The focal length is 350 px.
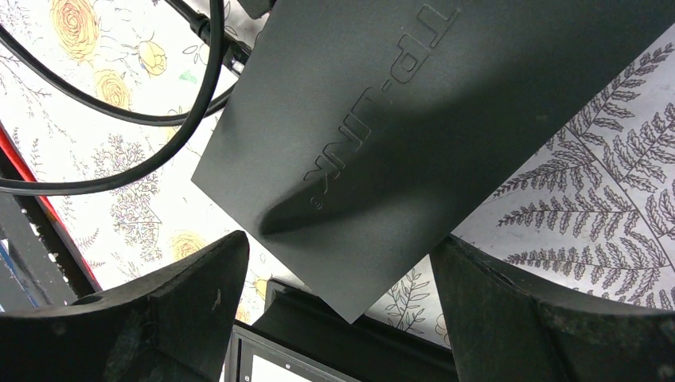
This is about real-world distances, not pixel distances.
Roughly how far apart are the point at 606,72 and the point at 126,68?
21.3 centimetres

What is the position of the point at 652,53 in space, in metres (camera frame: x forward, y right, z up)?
(0.107, 0.098, 0.044)

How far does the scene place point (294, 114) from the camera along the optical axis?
130mm

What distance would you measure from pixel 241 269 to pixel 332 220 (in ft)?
0.14

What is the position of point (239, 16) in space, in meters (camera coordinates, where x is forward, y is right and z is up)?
(0.153, -0.045, 0.080)

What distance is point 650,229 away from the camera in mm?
122

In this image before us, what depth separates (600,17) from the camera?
0.290ft

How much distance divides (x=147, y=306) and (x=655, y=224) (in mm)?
161

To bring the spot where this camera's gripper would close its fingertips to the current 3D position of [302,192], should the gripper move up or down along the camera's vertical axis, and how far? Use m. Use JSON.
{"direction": "up", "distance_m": 0.019}

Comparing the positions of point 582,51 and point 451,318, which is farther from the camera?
point 451,318

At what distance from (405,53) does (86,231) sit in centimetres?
25.7

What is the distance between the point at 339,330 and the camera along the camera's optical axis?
0.17 metres

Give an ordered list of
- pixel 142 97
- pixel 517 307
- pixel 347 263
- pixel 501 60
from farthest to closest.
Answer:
pixel 142 97, pixel 347 263, pixel 501 60, pixel 517 307

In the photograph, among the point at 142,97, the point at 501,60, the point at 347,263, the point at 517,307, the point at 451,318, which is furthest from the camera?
the point at 142,97

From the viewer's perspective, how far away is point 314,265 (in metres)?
0.15

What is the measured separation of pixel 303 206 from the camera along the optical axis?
14.3cm

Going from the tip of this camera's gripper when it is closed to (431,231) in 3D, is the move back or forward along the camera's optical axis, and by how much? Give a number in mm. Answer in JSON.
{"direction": "back", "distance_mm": 24}

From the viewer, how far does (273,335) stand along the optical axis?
0.536 feet

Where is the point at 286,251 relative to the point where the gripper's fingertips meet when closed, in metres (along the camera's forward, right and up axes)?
(0.004, -0.023, -0.007)

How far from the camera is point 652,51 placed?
107mm

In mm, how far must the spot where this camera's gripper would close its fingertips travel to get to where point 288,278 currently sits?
57

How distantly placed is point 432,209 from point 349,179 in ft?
0.11

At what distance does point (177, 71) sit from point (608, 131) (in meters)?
0.19

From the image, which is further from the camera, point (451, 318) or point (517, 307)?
point (451, 318)

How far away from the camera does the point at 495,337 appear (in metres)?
0.09

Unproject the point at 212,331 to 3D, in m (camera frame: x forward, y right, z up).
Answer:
(0.108, -0.040, -0.043)

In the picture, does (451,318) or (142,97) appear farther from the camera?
(142,97)
